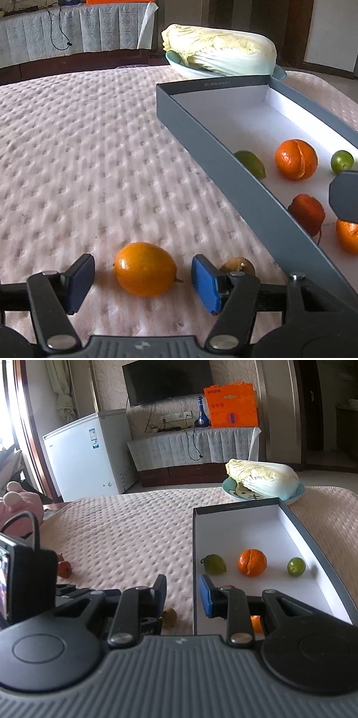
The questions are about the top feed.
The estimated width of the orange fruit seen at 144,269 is 35 millimeters.
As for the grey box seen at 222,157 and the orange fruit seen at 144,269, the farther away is the grey box.
